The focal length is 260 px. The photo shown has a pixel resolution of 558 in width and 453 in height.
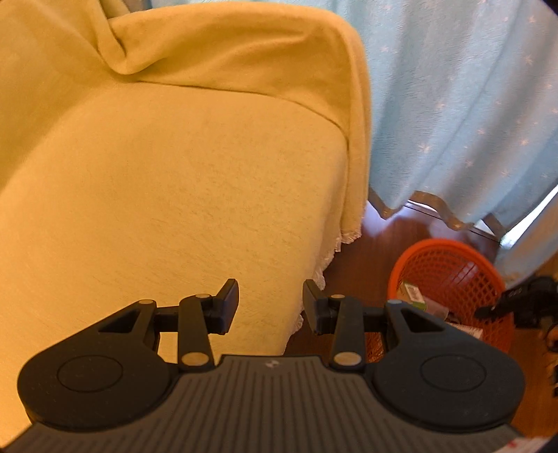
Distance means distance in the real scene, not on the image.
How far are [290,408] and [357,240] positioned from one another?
0.703 metres

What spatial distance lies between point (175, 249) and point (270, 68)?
0.305 meters

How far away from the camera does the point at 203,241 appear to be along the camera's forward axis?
251mm

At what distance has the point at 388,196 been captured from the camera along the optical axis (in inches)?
24.59

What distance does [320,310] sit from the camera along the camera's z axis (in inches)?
4.15

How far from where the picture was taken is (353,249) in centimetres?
69.4

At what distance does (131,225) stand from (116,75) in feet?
1.339

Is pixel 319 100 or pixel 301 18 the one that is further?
pixel 319 100

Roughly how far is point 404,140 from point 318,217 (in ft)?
1.231

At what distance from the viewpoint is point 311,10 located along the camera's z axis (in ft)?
0.876

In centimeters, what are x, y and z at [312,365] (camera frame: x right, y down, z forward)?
(1.0, 3.5, 6.1)

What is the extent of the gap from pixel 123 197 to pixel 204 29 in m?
0.294

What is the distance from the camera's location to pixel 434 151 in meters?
0.458

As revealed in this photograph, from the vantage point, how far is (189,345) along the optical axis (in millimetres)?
69

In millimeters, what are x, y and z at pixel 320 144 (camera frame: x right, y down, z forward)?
(62, -112, 337)

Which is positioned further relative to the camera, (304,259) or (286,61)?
(286,61)

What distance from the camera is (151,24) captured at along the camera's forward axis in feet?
1.093

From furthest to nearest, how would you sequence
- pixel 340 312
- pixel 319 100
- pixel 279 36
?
pixel 319 100 > pixel 279 36 > pixel 340 312

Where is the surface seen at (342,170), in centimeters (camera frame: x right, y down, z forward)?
(9.6, -8.1, 35.7)

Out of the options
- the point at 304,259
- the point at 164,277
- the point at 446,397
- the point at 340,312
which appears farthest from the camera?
the point at 304,259

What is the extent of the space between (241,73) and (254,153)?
0.559ft

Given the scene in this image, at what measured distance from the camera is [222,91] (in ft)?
1.270

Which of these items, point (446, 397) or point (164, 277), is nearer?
point (446, 397)
